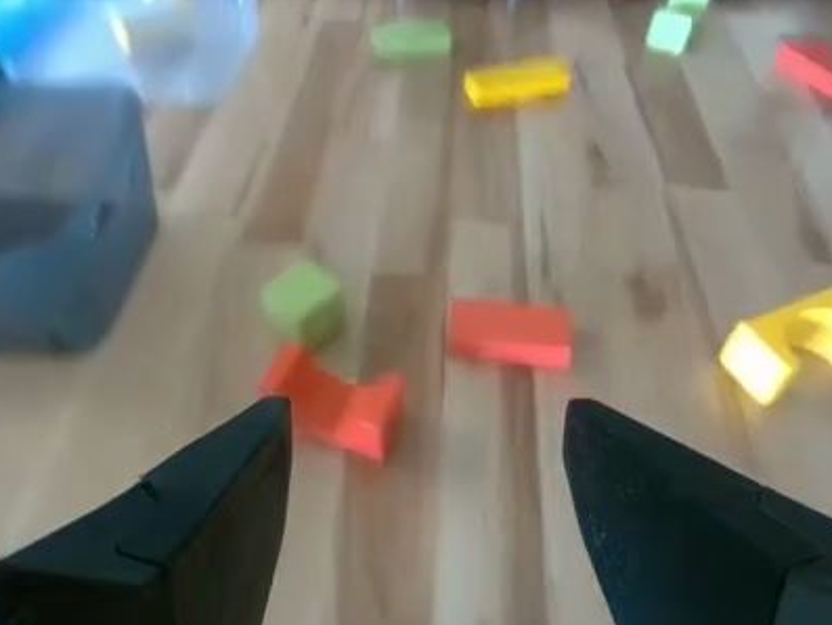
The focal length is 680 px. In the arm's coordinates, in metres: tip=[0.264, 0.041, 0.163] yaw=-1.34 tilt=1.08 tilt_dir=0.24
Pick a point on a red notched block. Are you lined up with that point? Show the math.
Red notched block: pixel (342, 412)
Spot straight below the gripper: below the image
Gap right in the image ≈ -0.031 m
Gap up in the image ≈ 0.116 m
Image right, in the arm's axes = (cos(yaw), sin(yaw)) = (cos(-1.34), sin(-1.34)) = (0.229, -0.973)
Image up, in the arm's axes = (-sin(yaw), cos(yaw)) = (0.973, 0.229)
Move = gap right · image right + gap up · image up = -0.031 · (0.229, -0.973) + 0.116 · (0.973, 0.229) = (0.106, 0.057) m
Target = tip + move = (0.264, 0.041) + (0.106, 0.057) = (0.370, 0.098) m
Length of the move = √(0.106² + 0.057²) = 0.120 m
Lined up (within 0.02 m)? 0.120 ≥ 0.02, so no
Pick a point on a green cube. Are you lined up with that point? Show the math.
Green cube: pixel (300, 296)
Spot straight below the gripper: below the image
Gap right in the image ≈ -0.053 m
Gap up in the image ≈ 0.176 m
Image right, in the arm's axes = (cos(yaw), sin(yaw)) = (cos(-1.34), sin(-1.34)) = (0.229, -0.973)
Image up, in the arm's axes = (-sin(yaw), cos(yaw)) = (0.973, 0.229)
Move = gap right · image right + gap up · image up = -0.053 · (0.229, -0.973) + 0.176 · (0.973, 0.229) = (0.159, 0.092) m
Target = tip + move = (0.264, 0.041) + (0.159, 0.092) = (0.423, 0.133) m
Length of the move = √(0.159² + 0.092²) = 0.184 m
Lined up (within 0.02 m)? 0.184 ≥ 0.02, so no
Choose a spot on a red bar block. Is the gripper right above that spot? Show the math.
Red bar block: pixel (510, 332)
Spot straight below the gripper: below the image
Gap right in the image ≈ 0.051 m
Gap up in the image ≈ 0.162 m
Image right, in the arm's axes = (cos(yaw), sin(yaw)) = (cos(-1.34), sin(-1.34)) = (0.229, -0.973)
Image up, in the arm's axes = (-sin(yaw), cos(yaw)) = (0.973, 0.229)
Move = gap right · image right + gap up · image up = 0.051 · (0.229, -0.973) + 0.162 · (0.973, 0.229) = (0.169, -0.013) m
Target = tip + move = (0.264, 0.041) + (0.169, -0.013) = (0.433, 0.028) m
Length of the move = √(0.169² + (-0.013)²) = 0.169 m
Lined up (within 0.02 m)? 0.169 ≥ 0.02, so no
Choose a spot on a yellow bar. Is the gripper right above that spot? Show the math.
Yellow bar: pixel (524, 80)
Spot straight below the gripper: below the image
Gap right in the image ≈ 0.094 m
Gap up in the image ≈ 0.404 m
Image right, in the arm's axes = (cos(yaw), sin(yaw)) = (cos(-1.34), sin(-1.34)) = (0.229, -0.973)
Image up, in the arm's axes = (-sin(yaw), cos(yaw)) = (0.973, 0.229)
Move = gap right · image right + gap up · image up = 0.094 · (0.229, -0.973) + 0.404 · (0.973, 0.229) = (0.415, 0.001) m
Target = tip + move = (0.264, 0.041) + (0.415, 0.001) = (0.679, 0.042) m
Length of the move = √(0.415² + 0.001²) = 0.415 m
Lined up (within 0.02 m)? 0.415 ≥ 0.02, so no
